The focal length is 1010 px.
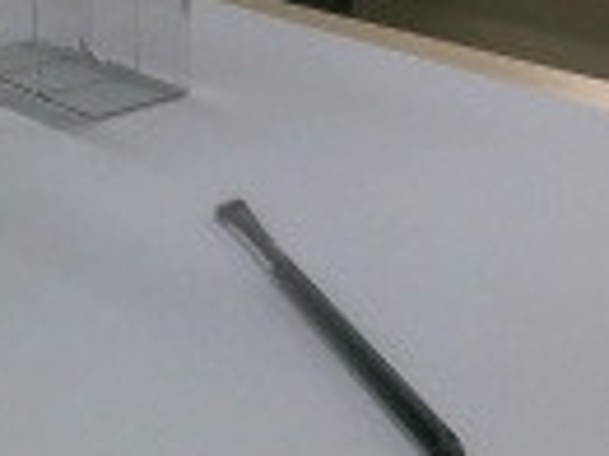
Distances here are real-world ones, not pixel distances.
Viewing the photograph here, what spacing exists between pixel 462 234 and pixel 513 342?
67 mm

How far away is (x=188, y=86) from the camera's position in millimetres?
474

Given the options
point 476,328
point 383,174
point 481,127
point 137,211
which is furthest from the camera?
point 481,127

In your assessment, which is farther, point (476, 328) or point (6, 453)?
point (476, 328)

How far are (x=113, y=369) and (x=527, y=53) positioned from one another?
1.500 metres

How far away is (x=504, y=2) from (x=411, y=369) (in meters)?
1.478

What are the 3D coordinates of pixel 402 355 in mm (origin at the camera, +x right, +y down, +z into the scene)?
(26, 36, 288)

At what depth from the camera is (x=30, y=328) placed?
29.0 cm

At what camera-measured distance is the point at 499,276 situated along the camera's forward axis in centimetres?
33.0

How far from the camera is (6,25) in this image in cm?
46.2

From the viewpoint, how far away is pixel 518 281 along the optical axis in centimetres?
32.8

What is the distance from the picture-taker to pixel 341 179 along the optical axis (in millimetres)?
395

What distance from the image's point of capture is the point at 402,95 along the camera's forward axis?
0.480 metres

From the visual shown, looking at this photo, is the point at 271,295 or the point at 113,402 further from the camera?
the point at 271,295

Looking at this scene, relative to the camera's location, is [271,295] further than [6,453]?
Yes

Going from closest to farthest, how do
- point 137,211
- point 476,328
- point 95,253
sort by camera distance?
1. point 476,328
2. point 95,253
3. point 137,211

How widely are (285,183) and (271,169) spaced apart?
14 mm

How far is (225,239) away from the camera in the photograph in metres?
0.347

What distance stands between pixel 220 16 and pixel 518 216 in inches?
11.45

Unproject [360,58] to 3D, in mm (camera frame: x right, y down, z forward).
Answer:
(27, -87, 531)

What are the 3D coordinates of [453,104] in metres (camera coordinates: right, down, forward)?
(0.066, -0.056, 0.472)

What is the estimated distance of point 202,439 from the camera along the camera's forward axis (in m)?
0.248

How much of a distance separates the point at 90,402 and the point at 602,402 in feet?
0.436
